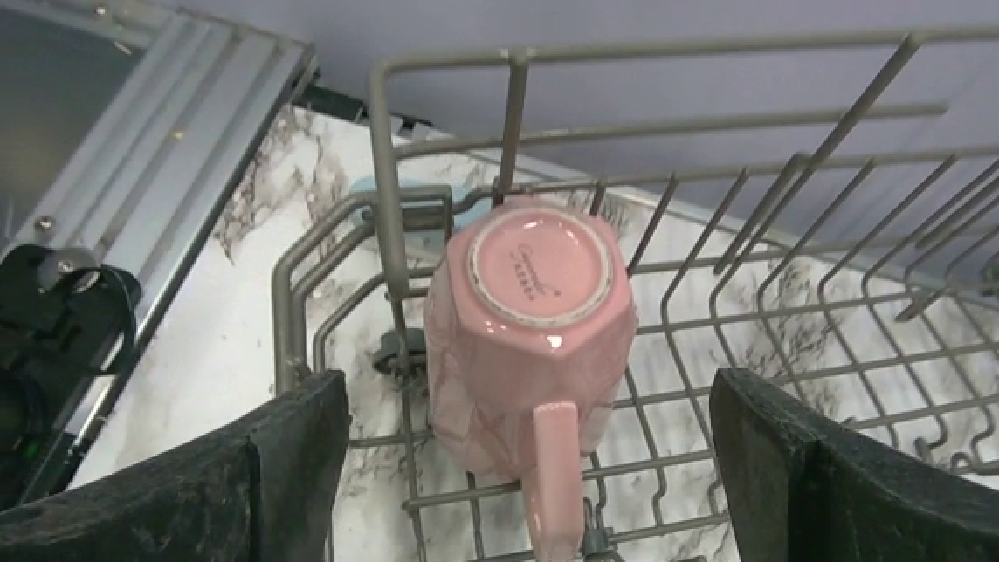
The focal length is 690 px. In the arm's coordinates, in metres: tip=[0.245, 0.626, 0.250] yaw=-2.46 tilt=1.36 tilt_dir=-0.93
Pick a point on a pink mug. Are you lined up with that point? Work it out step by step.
Pink mug: at (530, 315)
Where the gripper would land, going straight down: (469, 531)
Offset right in the image ≈ 0.007 m
Offset up in the image ≈ 0.041 m
Image right, in the arm's axes = (cos(yaw), sin(yaw)) = (cos(-2.46), sin(-2.46)) = (-0.777, -0.630)
Image up, in the arm's axes = (-sin(yaw), cos(yaw)) = (0.630, -0.777)
Move = offset right · image right + offset up · image up = 0.007 · (-0.777, -0.630) + 0.041 · (0.630, -0.777) = (0.020, -0.036) m
Goal = tip + move = (0.245, 0.626) + (0.020, -0.036) = (0.265, 0.590) m
Distance to move = √(0.020² + (-0.036)²) = 0.041 m
Lined up (within 0.02 m)? 0.041 ≥ 0.02, so no
